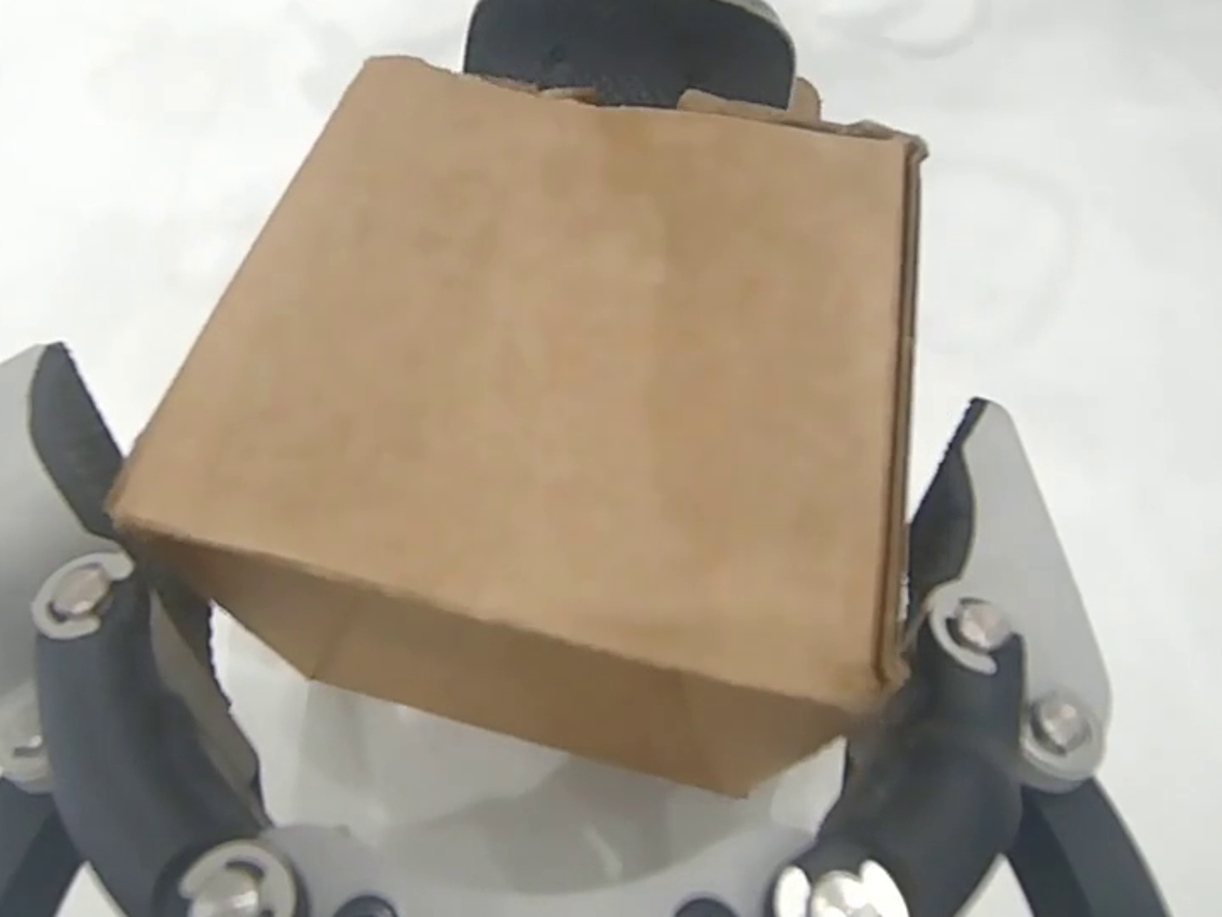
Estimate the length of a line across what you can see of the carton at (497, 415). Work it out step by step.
True size ≈ 8.1 cm
Opposite edges: (182, 366), (901, 479)
Size in pixels = √((901 − 182)² + (479 − 366)²) = 728 px
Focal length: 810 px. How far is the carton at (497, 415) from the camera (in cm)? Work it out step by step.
Distance from the camera = focal length × true size ÷ size in pixels = 810 × 8.1 ÷ 728 = 9.0 cm
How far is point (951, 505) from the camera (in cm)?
10.3
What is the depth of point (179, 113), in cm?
24.4
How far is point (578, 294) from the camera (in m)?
0.097
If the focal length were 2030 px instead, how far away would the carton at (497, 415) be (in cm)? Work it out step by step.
Distance from the camera = focal length × true size ÷ size in pixels = 2030 × 8.1 ÷ 728 = 22.6 cm
